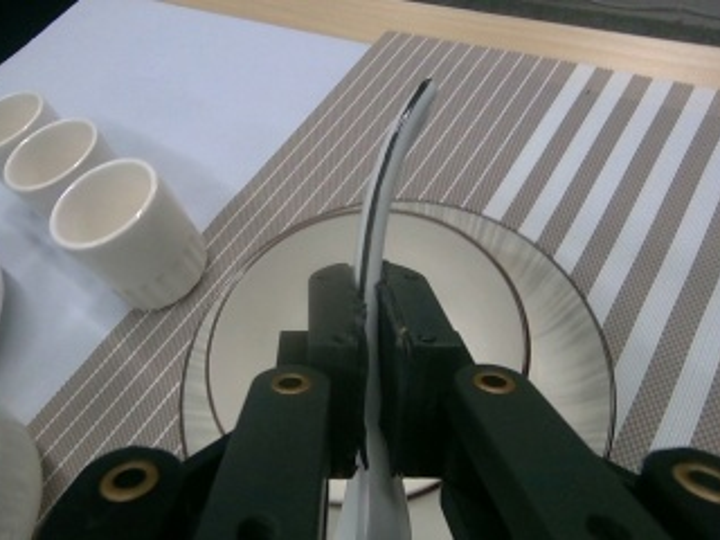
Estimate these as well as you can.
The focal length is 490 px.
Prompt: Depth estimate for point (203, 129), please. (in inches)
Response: About 14.8 inches

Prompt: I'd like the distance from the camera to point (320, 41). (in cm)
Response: About 41.2 centimetres

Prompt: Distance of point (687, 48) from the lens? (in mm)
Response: About 357 millimetres

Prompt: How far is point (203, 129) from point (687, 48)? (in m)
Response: About 0.352 metres

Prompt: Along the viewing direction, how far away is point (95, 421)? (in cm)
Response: About 25.3 centimetres

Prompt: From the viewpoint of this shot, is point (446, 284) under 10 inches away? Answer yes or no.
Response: Yes

